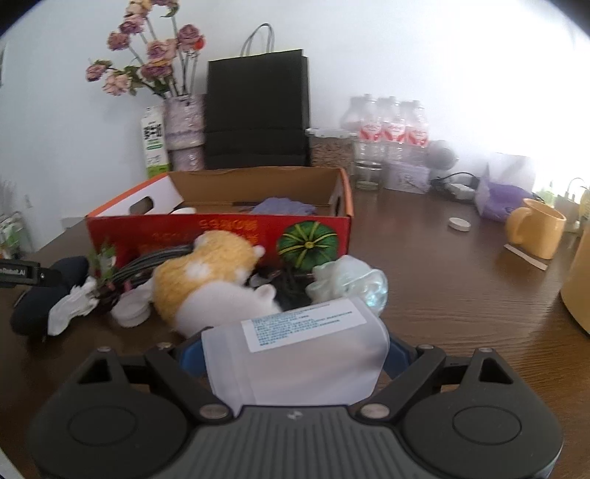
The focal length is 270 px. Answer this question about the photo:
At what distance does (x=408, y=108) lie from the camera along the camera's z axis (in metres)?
0.581

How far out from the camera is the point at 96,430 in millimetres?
39

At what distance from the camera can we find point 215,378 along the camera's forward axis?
0.094 meters

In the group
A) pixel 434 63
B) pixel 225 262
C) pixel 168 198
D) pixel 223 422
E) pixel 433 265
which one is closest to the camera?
pixel 223 422

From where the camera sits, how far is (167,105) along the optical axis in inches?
22.95

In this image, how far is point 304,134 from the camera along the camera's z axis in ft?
1.921

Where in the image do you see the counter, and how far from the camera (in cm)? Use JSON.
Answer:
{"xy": [460, 294], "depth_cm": 26.1}

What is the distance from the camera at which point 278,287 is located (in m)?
0.236

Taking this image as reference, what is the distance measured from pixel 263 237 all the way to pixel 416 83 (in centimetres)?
64.4

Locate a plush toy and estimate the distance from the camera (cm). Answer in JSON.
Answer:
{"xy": [205, 279], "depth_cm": 19.7}

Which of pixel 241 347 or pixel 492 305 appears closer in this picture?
pixel 241 347

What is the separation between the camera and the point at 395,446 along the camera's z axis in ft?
0.142

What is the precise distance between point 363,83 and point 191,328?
27.94 inches

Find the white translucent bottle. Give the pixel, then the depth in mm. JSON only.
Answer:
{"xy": [295, 363], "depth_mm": 99}

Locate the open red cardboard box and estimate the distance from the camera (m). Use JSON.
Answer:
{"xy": [221, 224], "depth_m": 0.263}

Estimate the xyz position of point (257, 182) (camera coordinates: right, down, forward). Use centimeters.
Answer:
(-6.8, -14.7, 46.5)

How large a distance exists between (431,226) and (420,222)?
0.86 inches

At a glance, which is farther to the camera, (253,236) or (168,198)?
(168,198)

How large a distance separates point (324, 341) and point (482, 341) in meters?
0.191

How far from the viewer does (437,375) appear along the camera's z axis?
0.076 metres

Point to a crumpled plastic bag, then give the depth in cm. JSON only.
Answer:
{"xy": [351, 279], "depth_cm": 20.0}

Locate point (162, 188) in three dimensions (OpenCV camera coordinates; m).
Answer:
(-0.251, -0.146, 0.456)
